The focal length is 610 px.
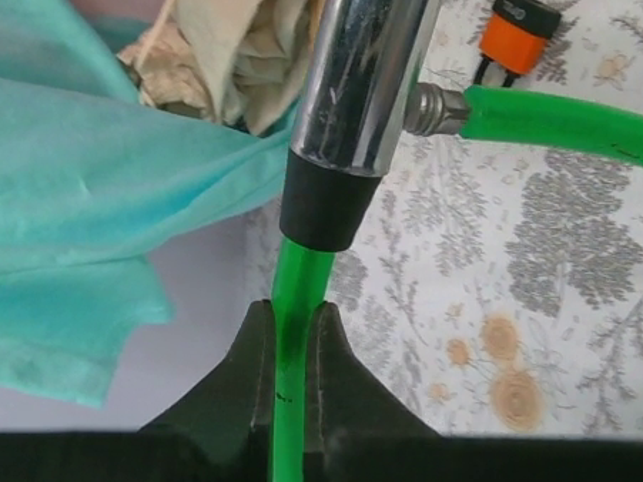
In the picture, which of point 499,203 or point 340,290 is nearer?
point 499,203

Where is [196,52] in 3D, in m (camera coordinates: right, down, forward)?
(-0.114, -0.171, 0.550)

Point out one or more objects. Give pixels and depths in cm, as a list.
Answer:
- chrome barrel [367, 57]: 11.2 cm
- small orange-and-black padlock [518, 27]: 38.6 cm

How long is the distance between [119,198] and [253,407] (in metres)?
0.392

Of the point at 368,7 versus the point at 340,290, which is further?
the point at 340,290

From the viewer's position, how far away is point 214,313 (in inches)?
27.61

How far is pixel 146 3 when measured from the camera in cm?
66.4

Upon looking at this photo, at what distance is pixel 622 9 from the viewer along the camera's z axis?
354mm

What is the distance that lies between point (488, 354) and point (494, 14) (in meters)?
0.227

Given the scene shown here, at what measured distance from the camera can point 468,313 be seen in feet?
1.438

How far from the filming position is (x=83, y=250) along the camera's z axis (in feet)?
1.284

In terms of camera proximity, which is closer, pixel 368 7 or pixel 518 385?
pixel 368 7

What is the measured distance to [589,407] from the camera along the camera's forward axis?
36.3 centimetres

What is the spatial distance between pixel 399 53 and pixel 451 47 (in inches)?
14.66

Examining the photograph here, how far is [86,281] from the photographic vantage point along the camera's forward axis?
0.401m

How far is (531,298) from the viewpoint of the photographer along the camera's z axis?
1.302 feet

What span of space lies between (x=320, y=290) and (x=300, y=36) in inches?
17.68

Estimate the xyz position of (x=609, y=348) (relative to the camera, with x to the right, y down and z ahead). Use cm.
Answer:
(16.5, 6.2, 35.4)
